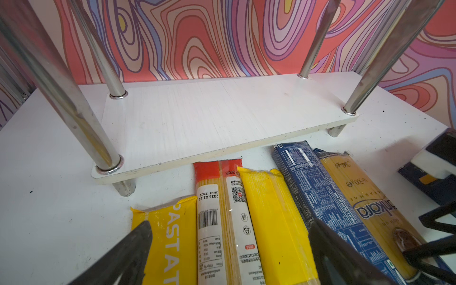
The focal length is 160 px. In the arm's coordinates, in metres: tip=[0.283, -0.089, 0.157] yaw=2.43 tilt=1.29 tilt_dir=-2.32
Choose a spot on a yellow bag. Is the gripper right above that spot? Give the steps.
Yellow bag: at (170, 234)
Spot straight below the gripper: (215, 273)
Offset right in the picture ≈ -0.057 m
Offset up in the picture ≈ 0.035 m
Picture right, in the arm's axes = (cos(yaw), sin(yaw)) = (cos(2.43), sin(2.43)) = (-0.757, 0.653)
Picture up, in the arm's axes = (-sin(yaw), cos(yaw)) = (-0.653, -0.757)
Move = offset right · picture right + offset up · picture up = -0.057 · (-0.757, 0.653) + 0.035 · (-0.653, -0.757) = (0.020, -0.064) m
Goal = tip + move = (0.283, -0.089) + (0.020, -0.064) = (0.303, -0.153) m
Length of the move = √(0.020² + (-0.064)²) = 0.067 m
Lined up (within 0.02 m)? 0.067 ≥ 0.02, so no
